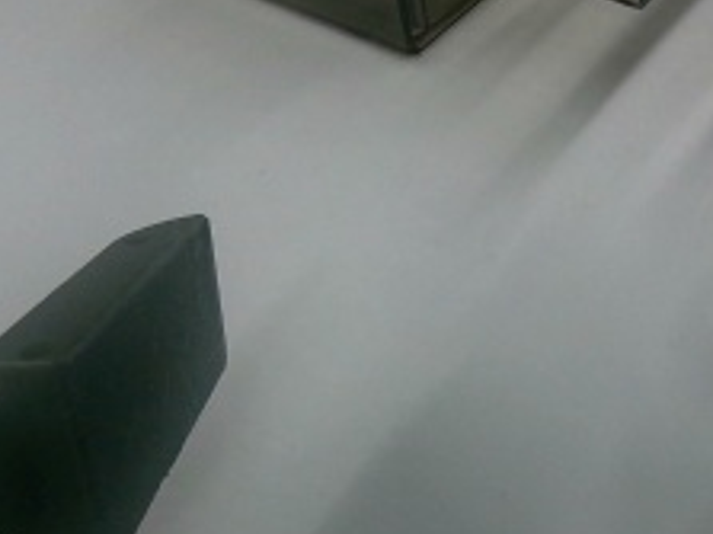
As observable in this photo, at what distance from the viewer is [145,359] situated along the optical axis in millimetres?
85

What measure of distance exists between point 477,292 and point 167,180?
0.086 metres

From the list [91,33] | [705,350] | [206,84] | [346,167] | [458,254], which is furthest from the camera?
[91,33]

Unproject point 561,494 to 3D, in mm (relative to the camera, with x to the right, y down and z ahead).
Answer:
(34, 38, 112)

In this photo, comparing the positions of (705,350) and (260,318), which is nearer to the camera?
(705,350)

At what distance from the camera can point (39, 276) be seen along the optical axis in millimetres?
168

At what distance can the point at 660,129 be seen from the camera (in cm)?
15.7

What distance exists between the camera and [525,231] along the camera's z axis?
14.7cm

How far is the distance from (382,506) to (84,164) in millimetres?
124

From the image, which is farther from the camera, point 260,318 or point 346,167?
point 346,167

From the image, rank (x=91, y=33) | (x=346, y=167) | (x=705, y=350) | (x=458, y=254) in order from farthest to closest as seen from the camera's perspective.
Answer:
(x=91, y=33) > (x=346, y=167) > (x=458, y=254) > (x=705, y=350)

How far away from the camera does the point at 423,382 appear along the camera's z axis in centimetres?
13.1

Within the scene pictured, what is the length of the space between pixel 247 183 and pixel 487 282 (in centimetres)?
6.6

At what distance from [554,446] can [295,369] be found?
5.2 centimetres

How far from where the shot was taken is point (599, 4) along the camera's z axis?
0.191 meters

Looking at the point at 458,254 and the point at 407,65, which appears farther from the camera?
the point at 407,65

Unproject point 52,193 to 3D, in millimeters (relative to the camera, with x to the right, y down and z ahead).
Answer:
(-76, -19, 186)

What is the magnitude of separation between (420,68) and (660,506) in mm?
127

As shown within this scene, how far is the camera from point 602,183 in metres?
0.151

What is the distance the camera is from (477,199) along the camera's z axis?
0.510 feet

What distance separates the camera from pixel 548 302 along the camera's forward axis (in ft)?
0.444

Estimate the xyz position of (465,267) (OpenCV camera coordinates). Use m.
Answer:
(0.023, 0.000, 0.145)
